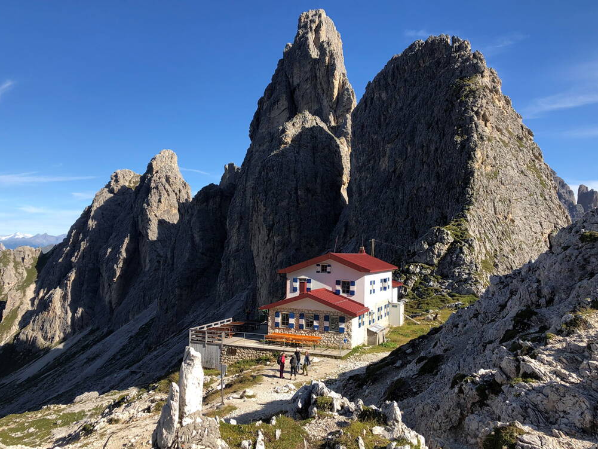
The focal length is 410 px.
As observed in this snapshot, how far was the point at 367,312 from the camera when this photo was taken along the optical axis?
38.6 metres

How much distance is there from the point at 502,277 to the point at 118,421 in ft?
93.5

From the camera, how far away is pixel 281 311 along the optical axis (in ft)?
121

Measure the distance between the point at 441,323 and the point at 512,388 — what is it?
32.5m

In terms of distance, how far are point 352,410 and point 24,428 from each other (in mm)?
44418

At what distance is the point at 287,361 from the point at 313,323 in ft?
14.2

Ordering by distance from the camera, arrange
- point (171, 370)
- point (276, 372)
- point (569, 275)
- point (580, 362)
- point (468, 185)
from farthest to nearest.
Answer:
point (468, 185) > point (171, 370) > point (276, 372) > point (569, 275) > point (580, 362)

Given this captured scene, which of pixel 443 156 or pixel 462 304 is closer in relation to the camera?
pixel 462 304

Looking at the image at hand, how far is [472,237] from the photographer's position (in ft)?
204

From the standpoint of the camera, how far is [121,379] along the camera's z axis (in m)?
76.8

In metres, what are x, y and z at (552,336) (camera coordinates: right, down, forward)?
(9.89, 4.37, 15.82)

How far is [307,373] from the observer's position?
30.0 meters

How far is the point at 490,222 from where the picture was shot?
2655 inches

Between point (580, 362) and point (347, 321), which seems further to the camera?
point (347, 321)

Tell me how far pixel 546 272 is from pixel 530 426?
36.4 feet

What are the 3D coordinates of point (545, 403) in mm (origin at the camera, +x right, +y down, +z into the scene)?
(7986, 5818, 13138)

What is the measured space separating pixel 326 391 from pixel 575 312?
11.2 metres

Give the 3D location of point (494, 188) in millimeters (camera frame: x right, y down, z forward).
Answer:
(34723, -6423, 71852)

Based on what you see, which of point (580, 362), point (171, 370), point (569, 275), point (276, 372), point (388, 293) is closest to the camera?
point (580, 362)

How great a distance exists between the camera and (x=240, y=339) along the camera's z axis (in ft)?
126

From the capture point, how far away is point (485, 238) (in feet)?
212

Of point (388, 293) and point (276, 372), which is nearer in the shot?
point (276, 372)

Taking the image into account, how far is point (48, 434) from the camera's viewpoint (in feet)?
128
